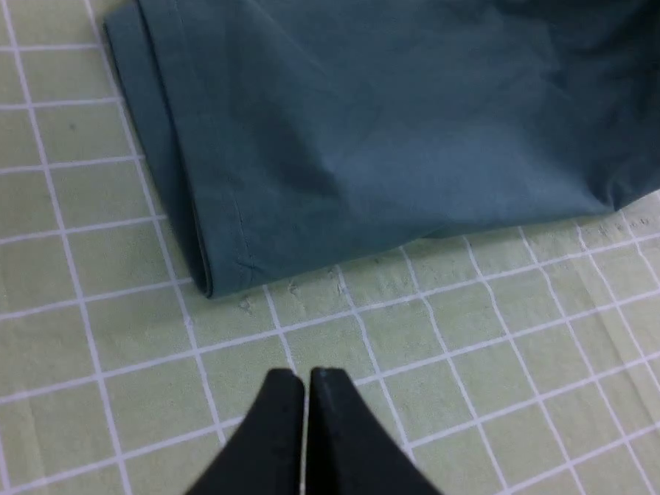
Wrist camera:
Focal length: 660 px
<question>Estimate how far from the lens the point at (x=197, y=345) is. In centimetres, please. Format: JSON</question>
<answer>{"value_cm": 33.5}</answer>
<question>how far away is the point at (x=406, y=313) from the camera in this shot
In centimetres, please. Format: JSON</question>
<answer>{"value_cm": 39.9}</answer>
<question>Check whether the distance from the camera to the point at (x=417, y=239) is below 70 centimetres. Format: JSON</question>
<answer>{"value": true}</answer>
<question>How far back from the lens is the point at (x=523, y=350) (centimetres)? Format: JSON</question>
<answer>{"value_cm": 42.7}</answer>
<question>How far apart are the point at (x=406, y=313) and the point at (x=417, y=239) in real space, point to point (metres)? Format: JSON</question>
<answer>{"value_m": 0.047}</answer>
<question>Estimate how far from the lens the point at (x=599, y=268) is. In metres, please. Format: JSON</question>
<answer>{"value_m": 0.494}</answer>
